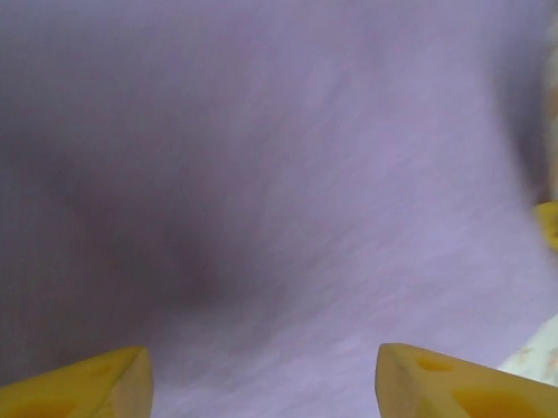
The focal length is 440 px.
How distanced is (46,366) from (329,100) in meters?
0.128

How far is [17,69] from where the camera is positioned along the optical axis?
10.7 centimetres

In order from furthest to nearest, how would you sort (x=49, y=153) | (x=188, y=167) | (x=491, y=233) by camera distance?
1. (x=491, y=233)
2. (x=188, y=167)
3. (x=49, y=153)

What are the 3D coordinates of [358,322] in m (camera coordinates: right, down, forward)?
(0.031, 0.045, 0.175)

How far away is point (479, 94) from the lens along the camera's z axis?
8.47 inches

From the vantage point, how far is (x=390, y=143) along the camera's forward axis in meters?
0.183

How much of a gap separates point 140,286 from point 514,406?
0.315 feet

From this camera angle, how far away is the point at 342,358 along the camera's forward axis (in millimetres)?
171

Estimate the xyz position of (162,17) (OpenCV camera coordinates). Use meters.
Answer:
(-0.035, -0.058, 0.129)

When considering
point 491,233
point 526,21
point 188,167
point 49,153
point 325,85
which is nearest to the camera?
point 49,153

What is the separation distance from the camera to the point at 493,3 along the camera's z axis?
0.227m

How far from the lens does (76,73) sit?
0.378 ft

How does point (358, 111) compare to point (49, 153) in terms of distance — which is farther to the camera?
point (358, 111)

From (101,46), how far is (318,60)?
7.9cm

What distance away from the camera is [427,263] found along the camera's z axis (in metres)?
0.195

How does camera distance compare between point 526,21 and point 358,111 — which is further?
point 526,21

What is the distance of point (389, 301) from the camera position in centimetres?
18.4

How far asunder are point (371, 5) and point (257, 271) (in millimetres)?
118

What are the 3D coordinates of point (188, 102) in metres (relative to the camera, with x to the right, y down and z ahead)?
(-0.028, -0.033, 0.134)

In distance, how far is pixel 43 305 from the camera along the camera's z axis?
0.365 feet

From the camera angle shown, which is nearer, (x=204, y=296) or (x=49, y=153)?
(x=49, y=153)

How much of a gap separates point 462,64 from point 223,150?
0.135 metres

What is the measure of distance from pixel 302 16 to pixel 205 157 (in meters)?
0.067
